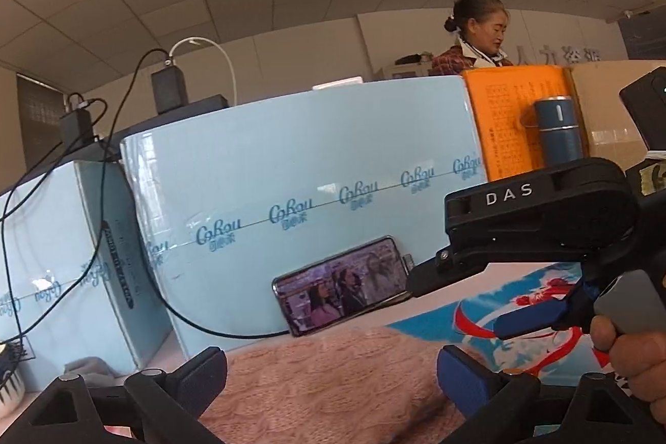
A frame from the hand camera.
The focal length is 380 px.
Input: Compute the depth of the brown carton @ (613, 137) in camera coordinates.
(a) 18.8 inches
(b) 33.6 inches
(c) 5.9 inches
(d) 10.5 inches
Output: (a)
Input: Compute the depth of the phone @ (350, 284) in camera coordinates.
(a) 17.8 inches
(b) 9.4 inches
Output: (a)
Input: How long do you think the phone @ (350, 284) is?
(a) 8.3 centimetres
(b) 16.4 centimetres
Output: (b)
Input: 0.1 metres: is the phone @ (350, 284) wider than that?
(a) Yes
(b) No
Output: (b)
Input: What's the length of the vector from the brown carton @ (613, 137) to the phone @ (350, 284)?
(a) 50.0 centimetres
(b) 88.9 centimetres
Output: (a)
